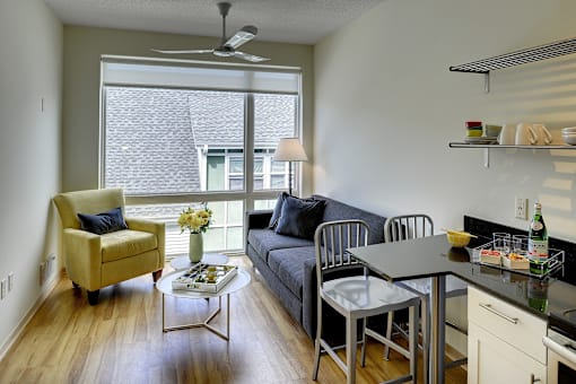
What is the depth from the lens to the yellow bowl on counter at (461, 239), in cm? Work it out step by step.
Opposite edges: (446, 233), (474, 236)
Physical size across the view ≈ 15.1 cm
Size in pixels = √((474 − 446)² + (236 − 233)²) = 28 px
Focal length ≈ 410 px
Depth = focal length × physical size / size in pixels = 410 × 15.1 / 28 = 221.1 cm
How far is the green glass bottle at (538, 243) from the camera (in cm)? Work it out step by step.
Opposite edges: (538, 202), (538, 274)
Physical size across the view ≈ 32.2 cm
Size in pixels = 274 − 202 = 72 px
Depth = focal length × physical size / size in pixels = 410 × 32.2 / 72 = 183.4 cm
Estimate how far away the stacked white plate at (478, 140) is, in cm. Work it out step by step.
Opposite edges: (464, 140), (497, 140)
Physical size across the view ≈ 18.1 cm
Size in pixels = 497 − 464 = 33 px
Depth = focal length × physical size / size in pixels = 410 × 18.1 / 33 = 224.9 cm
